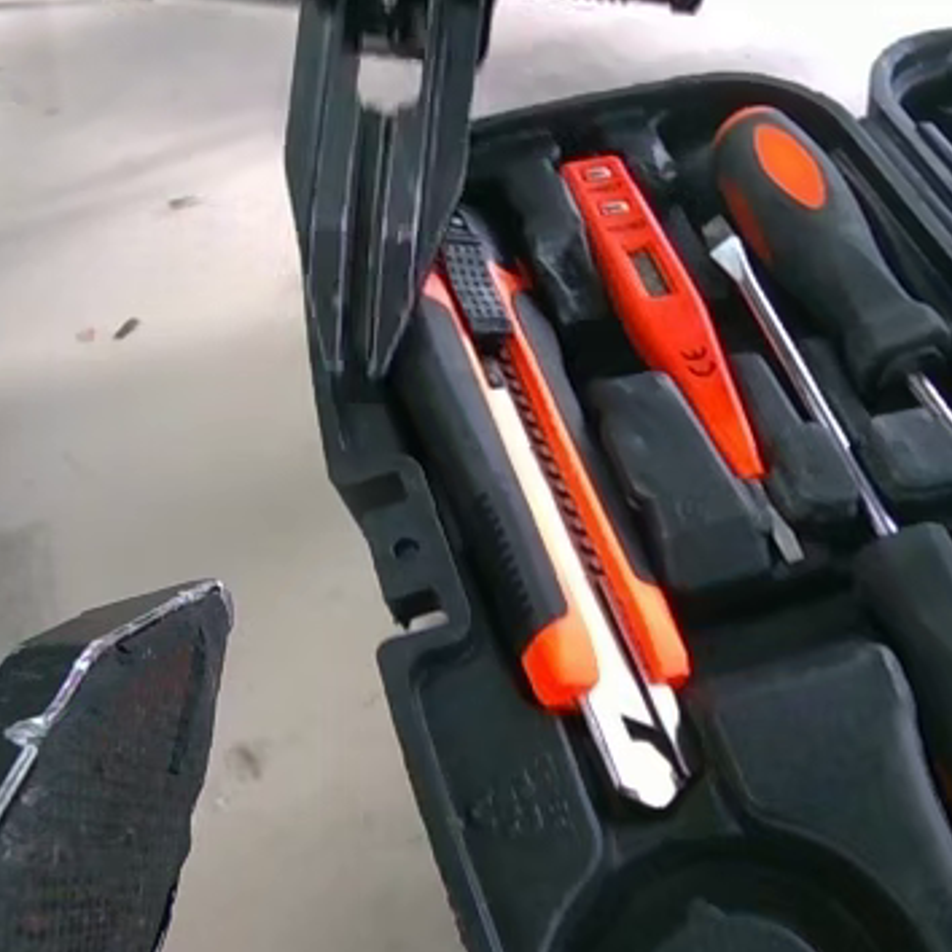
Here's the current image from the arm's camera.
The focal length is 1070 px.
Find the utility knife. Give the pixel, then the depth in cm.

x=547, y=547, 19 cm

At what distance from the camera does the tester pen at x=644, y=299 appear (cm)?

23 cm

